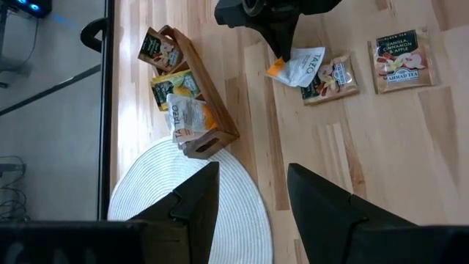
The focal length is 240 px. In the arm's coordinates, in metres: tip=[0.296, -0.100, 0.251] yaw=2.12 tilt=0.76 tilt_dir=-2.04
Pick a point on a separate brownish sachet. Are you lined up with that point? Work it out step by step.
Separate brownish sachet: at (399, 60)
Spot straight below the gripper: (326, 192)
Error right in the picture ≈ 0.109 m
Error up in the picture ≈ 0.162 m
Picture right, in the arm's axes = (cos(yaw), sin(yaw)) = (cos(2.12), sin(2.12)) = (-0.522, 0.853)
Picture up, in the arm's axes = (-sin(yaw), cos(yaw)) = (-0.853, -0.522)
Move = error right × picture right + error up × picture up = 0.109 × (-0.522, 0.853) + 0.162 × (-0.853, -0.522) = (-0.195, 0.008) m
Target = tip + move = (0.296, -0.100) + (-0.195, 0.008) = (0.101, -0.092) m
Distance to move = √((-0.195)² + 0.008²) = 0.195 m
Lined up (within 0.02 m)? 0.195 ≥ 0.02, so no
